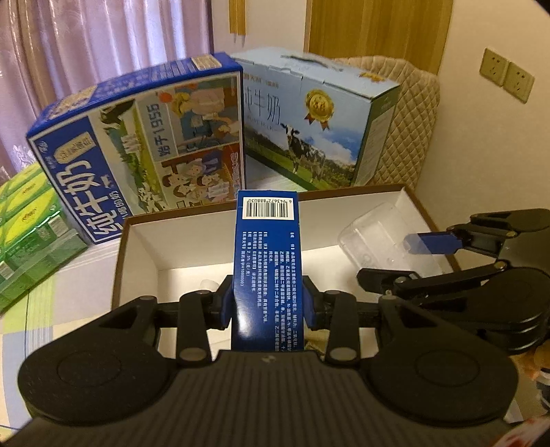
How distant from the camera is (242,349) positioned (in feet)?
0.384

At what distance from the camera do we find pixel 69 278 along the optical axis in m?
0.313

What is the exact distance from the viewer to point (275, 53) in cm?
38.5

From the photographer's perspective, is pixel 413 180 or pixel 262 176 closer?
pixel 262 176

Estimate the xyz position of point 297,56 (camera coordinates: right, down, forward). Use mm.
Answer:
(48, -276, 371)

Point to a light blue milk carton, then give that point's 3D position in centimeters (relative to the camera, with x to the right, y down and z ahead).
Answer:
[309,120], at (5.8, -14.2, 34.7)

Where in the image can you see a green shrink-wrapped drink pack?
(27, 233)

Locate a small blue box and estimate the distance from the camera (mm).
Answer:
[267, 261], 139 mm

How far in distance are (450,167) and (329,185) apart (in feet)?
1.932

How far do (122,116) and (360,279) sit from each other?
0.291 m

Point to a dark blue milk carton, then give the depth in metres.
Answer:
(137, 137), 0.269 metres

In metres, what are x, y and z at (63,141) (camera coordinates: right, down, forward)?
(-0.243, -0.091, 0.220)

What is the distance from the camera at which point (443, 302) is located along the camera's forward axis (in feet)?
0.328

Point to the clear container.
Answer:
(378, 233)

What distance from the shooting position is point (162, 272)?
0.331m

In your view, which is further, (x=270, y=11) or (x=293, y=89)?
(x=270, y=11)

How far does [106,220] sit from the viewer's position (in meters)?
0.334

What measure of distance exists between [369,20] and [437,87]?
296 millimetres

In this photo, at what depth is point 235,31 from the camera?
2.121 feet

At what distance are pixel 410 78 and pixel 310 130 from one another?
15.34 inches

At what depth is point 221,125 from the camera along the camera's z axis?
0.308 meters

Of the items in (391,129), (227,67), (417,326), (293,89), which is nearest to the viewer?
(417,326)
